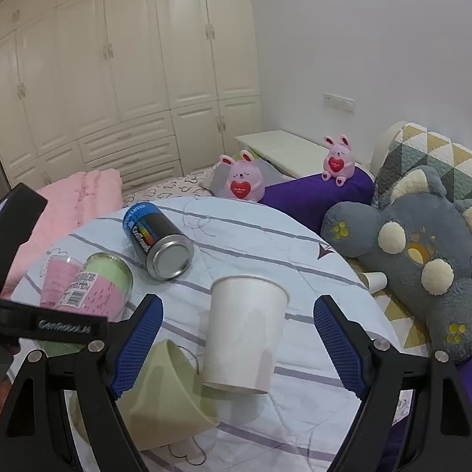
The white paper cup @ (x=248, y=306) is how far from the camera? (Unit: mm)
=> 170 mm
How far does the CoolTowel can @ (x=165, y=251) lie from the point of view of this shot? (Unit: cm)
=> 25.5 cm
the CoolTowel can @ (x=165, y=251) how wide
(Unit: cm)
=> 5.7 cm
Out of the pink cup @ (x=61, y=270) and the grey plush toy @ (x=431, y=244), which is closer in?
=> The pink cup
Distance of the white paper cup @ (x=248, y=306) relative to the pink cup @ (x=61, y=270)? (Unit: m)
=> 0.238 m
